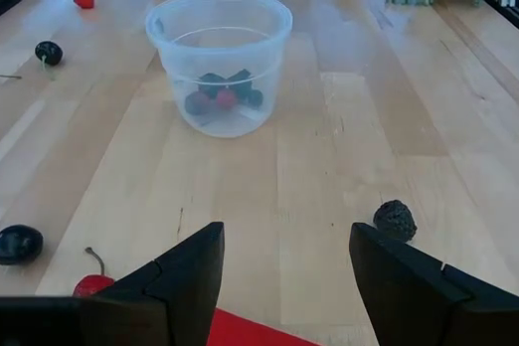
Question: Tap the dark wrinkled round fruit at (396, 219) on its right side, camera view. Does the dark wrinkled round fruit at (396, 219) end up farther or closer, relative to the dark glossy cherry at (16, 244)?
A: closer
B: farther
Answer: A

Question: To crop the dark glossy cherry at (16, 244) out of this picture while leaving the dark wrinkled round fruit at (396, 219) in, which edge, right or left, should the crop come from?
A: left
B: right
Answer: A

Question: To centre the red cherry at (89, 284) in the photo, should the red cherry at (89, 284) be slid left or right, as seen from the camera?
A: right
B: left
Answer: A

